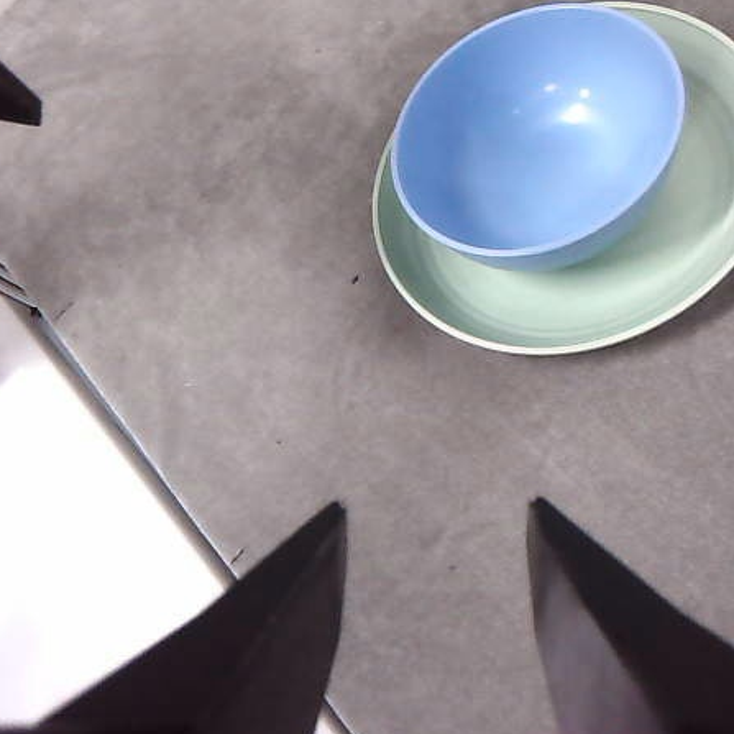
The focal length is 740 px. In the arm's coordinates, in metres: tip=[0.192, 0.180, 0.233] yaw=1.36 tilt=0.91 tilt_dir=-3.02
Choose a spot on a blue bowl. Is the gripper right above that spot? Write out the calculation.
Blue bowl: pixel (539, 132)
Going straight down, the gripper lands at: (632, 646)
Error right in the image ≈ -0.016 m
Error up in the image ≈ 0.252 m
Image right, in the arm's axes = (cos(yaw), sin(yaw)) = (cos(1.36), sin(1.36)) = (0.209, 0.978)
Image up, in the arm's axes = (-sin(yaw), cos(yaw)) = (-0.978, 0.209)
Move = error right · image right + error up · image up = -0.016 · (0.209, 0.978) + 0.252 · (-0.978, 0.209) = (-0.250, 0.037) m
Goal = tip + move = (0.192, 0.180) + (-0.250, 0.037) = (-0.058, 0.217) m
Distance to move = √((-0.250)² + 0.037²) = 0.253 m
Lined up (within 0.02 m)? 0.253 ≥ 0.02, so no
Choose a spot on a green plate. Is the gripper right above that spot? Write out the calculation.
Green plate: pixel (710, 209)
Going straight down, the gripper lands at: (632, 646)
Error right in the image ≈ 0.059 m
Error up in the image ≈ 0.188 m
Image right, in the arm's axes = (cos(yaw), sin(yaw)) = (cos(1.36), sin(1.36)) = (0.209, 0.978)
Image up, in the arm's axes = (-sin(yaw), cos(yaw)) = (-0.978, 0.209)
Move = error right · image right + error up · image up = 0.059 · (0.209, 0.978) + 0.188 · (-0.978, 0.209) = (-0.172, 0.097) m
Goal = tip + move = (0.192, 0.180) + (-0.172, 0.097) = (0.020, 0.277) m
Distance to move = √((-0.172)² + 0.097²) = 0.197 m
Lined up (within 0.02 m)? 0.197 ≥ 0.02, so no
